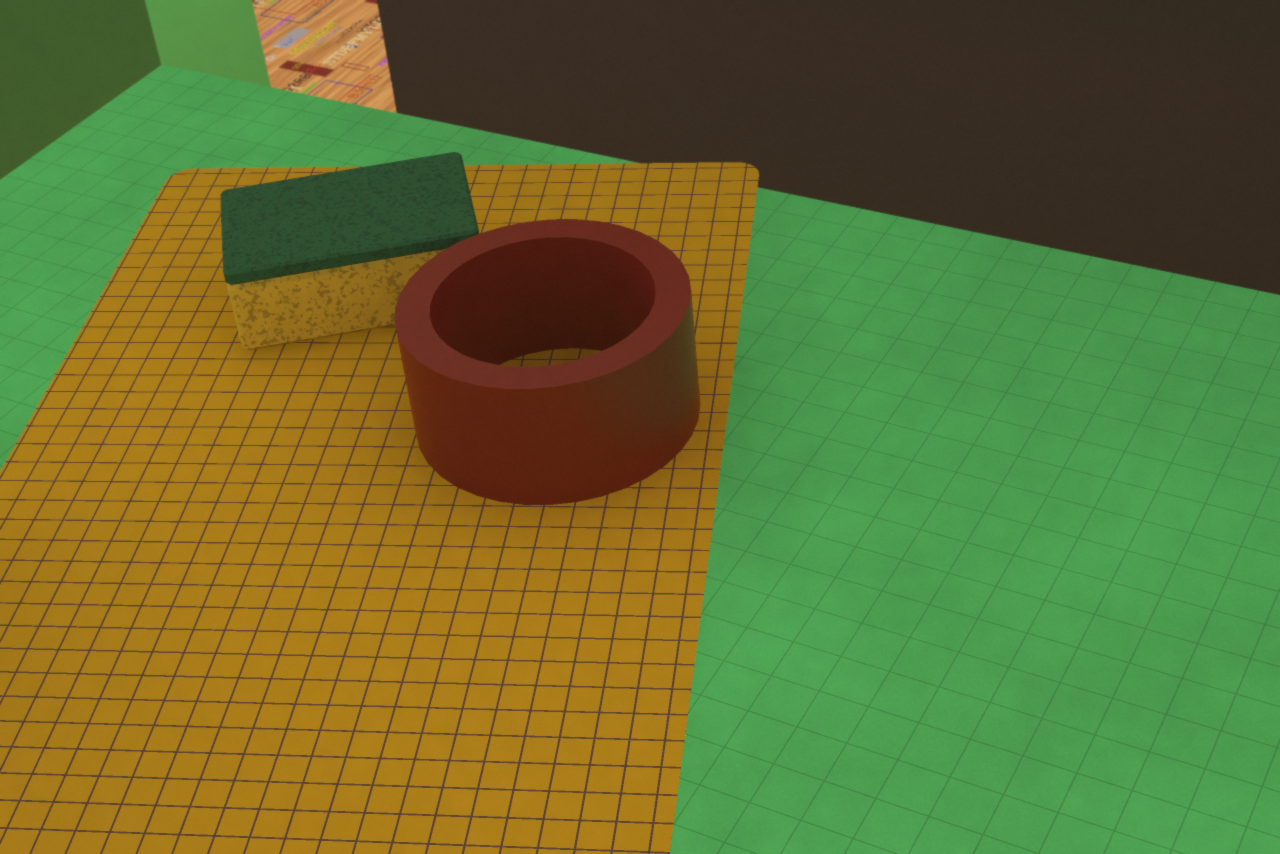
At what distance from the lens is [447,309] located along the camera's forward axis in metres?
0.690

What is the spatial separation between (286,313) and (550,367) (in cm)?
14.2

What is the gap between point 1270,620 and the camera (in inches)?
23.28

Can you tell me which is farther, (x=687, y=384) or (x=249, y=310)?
(x=249, y=310)

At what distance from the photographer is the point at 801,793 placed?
1.817 feet

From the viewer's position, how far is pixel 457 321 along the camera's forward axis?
69.8cm

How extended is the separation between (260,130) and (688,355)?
299 millimetres

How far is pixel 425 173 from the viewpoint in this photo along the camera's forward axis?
0.765m

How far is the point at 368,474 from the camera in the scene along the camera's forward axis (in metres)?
0.680

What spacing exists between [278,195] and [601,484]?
194 millimetres

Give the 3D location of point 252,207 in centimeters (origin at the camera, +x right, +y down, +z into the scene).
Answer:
(-14.6, -8.3, 75.6)

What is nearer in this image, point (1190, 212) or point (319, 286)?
point (319, 286)

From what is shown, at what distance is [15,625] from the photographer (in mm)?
635

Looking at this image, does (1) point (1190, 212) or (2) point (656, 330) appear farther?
(1) point (1190, 212)

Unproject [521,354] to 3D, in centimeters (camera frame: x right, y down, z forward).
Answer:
(-4.3, -2.6, 72.7)

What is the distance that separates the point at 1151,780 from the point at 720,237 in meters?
0.307

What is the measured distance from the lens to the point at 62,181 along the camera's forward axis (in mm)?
856
